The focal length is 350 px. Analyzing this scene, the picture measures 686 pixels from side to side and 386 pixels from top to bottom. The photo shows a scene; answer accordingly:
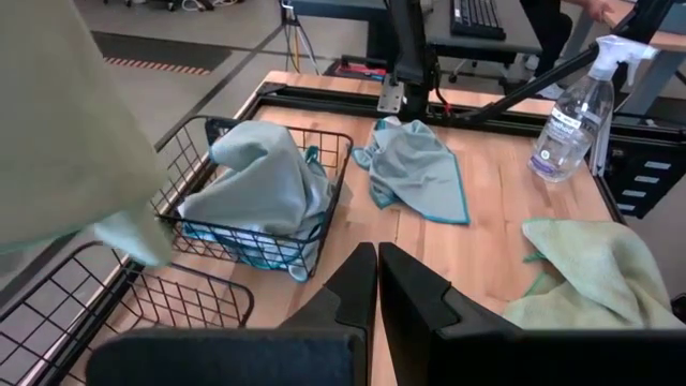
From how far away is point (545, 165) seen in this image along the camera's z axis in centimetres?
65.6

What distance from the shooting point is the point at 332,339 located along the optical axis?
0.034 m

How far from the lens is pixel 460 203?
2.007 ft

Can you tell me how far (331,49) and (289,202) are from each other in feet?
9.292

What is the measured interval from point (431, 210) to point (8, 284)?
1793 mm

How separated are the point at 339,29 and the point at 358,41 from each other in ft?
1.140

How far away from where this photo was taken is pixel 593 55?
2.060ft

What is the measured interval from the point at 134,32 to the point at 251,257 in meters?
4.037

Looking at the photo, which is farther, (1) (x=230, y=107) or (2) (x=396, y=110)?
(1) (x=230, y=107)

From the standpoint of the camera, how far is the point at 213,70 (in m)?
2.939

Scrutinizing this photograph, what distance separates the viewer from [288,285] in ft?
1.625

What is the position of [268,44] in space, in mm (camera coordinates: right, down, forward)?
(-752, -1472, 3349)

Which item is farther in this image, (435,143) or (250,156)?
(435,143)

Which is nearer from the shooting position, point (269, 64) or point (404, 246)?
point (404, 246)

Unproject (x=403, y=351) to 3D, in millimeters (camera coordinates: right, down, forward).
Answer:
(13, 35, 77)

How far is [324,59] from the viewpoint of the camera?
286.4 cm

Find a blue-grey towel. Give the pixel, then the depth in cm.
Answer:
(263,187), 43.0 cm

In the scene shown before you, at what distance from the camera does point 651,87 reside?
6.314 feet
